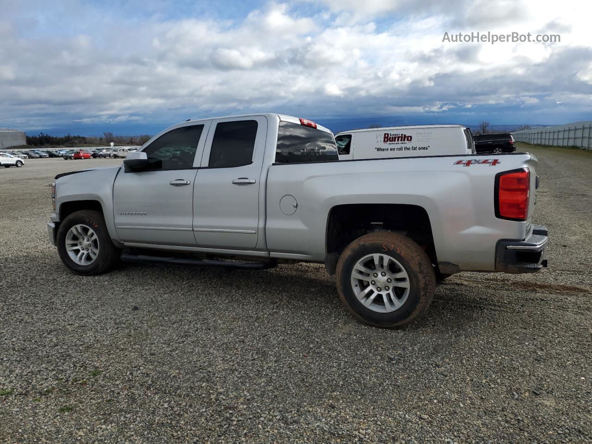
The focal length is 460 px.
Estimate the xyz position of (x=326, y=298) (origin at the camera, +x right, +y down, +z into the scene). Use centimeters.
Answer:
(33, 82, 499)

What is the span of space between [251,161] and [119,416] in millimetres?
2730

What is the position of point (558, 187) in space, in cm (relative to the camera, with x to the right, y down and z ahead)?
(876, -115, 1540)

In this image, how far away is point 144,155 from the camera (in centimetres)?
523

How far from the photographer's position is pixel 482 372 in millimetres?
3316

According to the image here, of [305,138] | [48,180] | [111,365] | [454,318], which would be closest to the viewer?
[111,365]

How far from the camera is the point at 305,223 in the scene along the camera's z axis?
171 inches

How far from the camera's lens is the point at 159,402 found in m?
2.97

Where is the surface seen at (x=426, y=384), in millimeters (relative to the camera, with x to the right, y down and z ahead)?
(896, 1115, 3170)

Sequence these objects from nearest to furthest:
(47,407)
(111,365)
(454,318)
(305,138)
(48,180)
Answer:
(47,407), (111,365), (454,318), (305,138), (48,180)

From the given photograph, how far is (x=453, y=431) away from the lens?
8.66 ft

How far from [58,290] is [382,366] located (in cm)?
386

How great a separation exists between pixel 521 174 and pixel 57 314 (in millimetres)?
4370

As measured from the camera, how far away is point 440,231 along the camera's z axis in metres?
3.81

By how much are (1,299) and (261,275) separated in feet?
9.53

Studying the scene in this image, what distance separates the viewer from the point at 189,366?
3.44m

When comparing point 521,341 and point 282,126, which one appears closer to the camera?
point 521,341

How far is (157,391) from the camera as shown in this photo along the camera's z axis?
10.2ft

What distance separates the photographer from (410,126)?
1423 centimetres

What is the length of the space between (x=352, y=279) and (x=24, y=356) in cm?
274

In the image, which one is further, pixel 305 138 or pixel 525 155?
pixel 305 138

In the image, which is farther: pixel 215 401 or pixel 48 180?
pixel 48 180

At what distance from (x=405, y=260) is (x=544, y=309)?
68.2 inches
